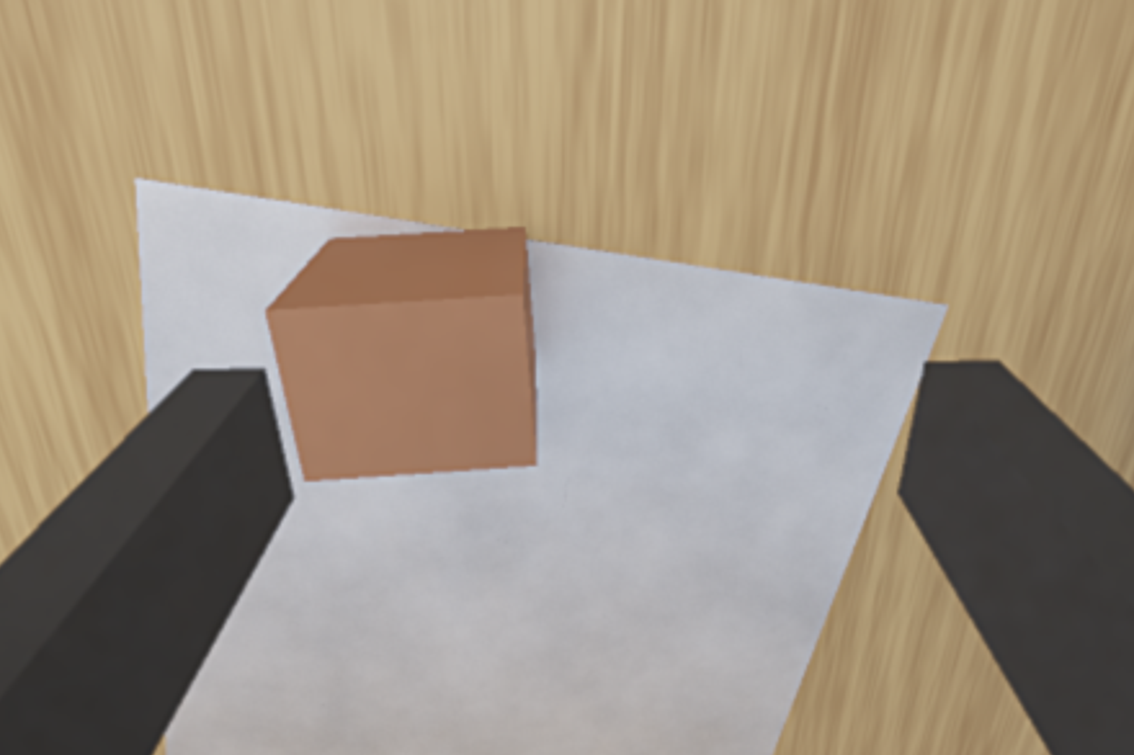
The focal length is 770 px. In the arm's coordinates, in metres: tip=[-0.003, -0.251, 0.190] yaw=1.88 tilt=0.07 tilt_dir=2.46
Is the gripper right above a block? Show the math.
Block: pixel (411, 354)
Spot straight below the gripper: (560, 179)
Error right in the picture ~ -0.042 m
Error up in the picture ~ -0.031 m
Picture right, in the arm's axes = (cos(yaw), sin(yaw)) = (cos(1.88), sin(1.88)) = (-0.304, 0.953)
Picture up, in the arm's axes = (-sin(yaw), cos(yaw)) = (-0.953, -0.304)
Move = error right * picture right + error up * picture up = -0.042 * (-0.304, 0.953) + (-0.031) * (-0.953, -0.304) = (0.042, -0.031) m
New position = tip + move = (-0.003, -0.251) + (0.042, -0.031) = (0.039, -0.282) m
Length of the move = sqrt(0.042**2 + (-0.031)**2) = 0.052 m
Lined up (within 0.02 m)? 0.052 >= 0.02, so no
